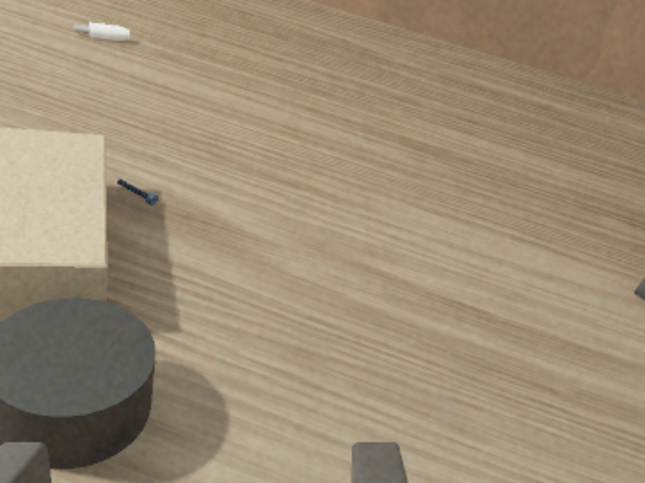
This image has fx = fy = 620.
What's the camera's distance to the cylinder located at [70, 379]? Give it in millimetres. 171
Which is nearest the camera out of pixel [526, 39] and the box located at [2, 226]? box located at [2, 226]
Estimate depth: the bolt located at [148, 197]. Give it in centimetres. 29.1
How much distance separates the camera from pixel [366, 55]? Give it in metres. 0.565
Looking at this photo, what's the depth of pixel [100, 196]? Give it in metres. 0.243
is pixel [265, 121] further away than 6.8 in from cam Yes
